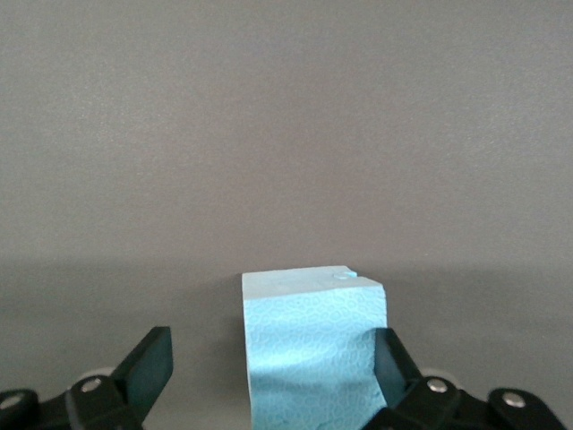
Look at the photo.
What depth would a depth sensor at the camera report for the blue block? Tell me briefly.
The camera depth at the blue block is 14.2 centimeters.
